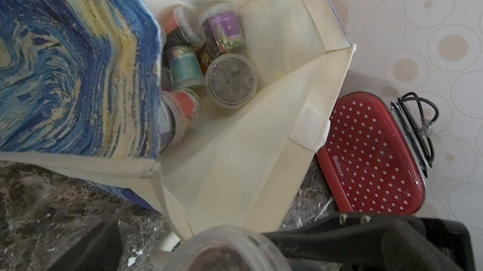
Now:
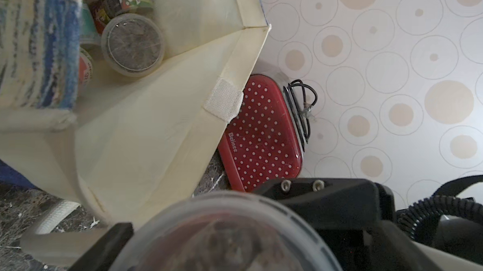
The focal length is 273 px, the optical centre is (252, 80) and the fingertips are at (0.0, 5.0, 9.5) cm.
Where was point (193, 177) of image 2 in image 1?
[282, 205]
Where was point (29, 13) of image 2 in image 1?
[130, 85]
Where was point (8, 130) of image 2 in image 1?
[119, 175]
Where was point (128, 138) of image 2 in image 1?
[222, 170]
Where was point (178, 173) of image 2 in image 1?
[267, 201]
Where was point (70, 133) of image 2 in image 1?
[156, 178]
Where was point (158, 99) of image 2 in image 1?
[249, 131]
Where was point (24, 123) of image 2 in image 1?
[127, 170]
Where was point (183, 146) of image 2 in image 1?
[272, 176]
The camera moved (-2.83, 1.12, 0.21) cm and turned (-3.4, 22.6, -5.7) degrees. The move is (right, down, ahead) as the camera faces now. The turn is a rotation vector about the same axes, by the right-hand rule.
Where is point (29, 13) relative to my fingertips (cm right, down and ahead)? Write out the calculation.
In image 1: (130, 85)
Lens distortion: small
Without the rotation = (130, 85) rotated by (3.4, -22.6, 5.7) degrees = (-37, 45)
Shift in x = -37 − 29 = -66 px
Pixels from centre = -37 − 252 = -289 px
Depth = (focal length × move right − pixels from centre × move ahead) / shift = (273 × (-2.83) − (-289) × 0.21) / (-66) = (-772.59 − (-60.69)) / (-66) = -711.9 / (-66) = 10.8 cm
Right of the camera ≈ -8.8 cm
Down from the camera ≈ -2.5 cm
From the fingertips = (right, down, depth) − fingertips = (-8.8, -2.5, 10.8) − (0.0, 5.0, 9.5) = (-8.8, -7.5, 1.3) cm
Between the fingers? no
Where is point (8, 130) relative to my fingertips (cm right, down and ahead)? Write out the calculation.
In image 1: (119, 175)
Lens distortion: small
Without the rotation = (119, 175) rotated by (3.4, -22.6, 5.7) degrees = (-64, 163)
Shift in x = -64 − 8 = -72 px
Pixels from centre = -64 − 252 = -316 px
Depth = (focal length × move right − pixels from centre × move ahead) / shift = (273 × (-2.83) − (-316) × 0.21) / (-72) = (-772.59 − (-66.36)) / (-72) = -706.23 / (-72) = 9.8 cm
Right of the camera = (x − centre x) × depth / focal length = (8 − 252) × 9.8 / 273 = -8.8 cm
Down from the camera = (y − centre y) × depth / focal length = (130 − 80) × 9.8 / 273 = 1.8 cm
From the fingertips = (right, down, depth) − fingertips = (-8.8, 1.8, 9.8) − (0.0, 5.0, 9.5) = (-8.8, -3.2, 0.3) cm
Between the fingers? no
